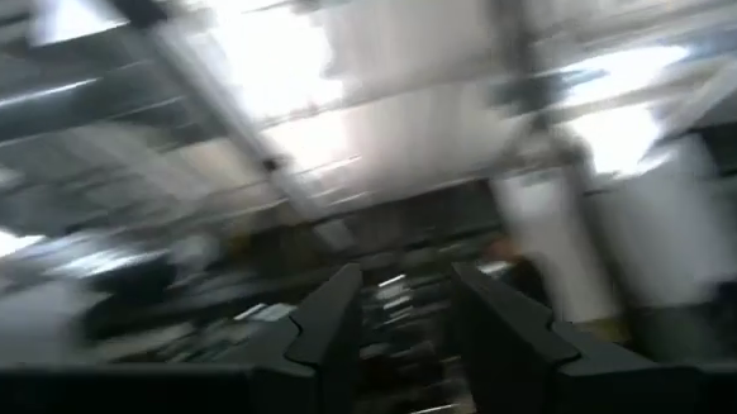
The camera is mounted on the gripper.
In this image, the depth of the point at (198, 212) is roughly 3.72 m.
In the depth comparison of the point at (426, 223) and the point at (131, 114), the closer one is the point at (131, 114).
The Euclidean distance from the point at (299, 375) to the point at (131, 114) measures 2.63 m.
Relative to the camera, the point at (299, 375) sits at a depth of 0.05 m.
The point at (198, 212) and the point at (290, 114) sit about 1.45 m from each other.
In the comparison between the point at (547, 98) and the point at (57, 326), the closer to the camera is the point at (547, 98).
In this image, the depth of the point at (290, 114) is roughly 2.94 m.
